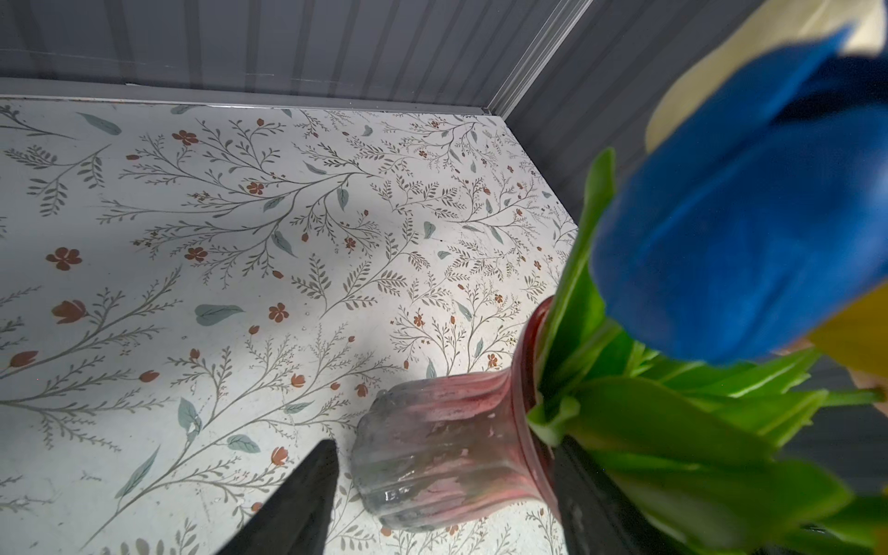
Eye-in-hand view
Query: Would the blue tulip located at (754,232) have to shift left in the image to move horizontally toward the vase located at (448,453)?
Result: yes
Query: To push the blue tulip located at (754,232) off the farther of the photo's left and right edges, which side of it do I poke, right or left?
Result: right
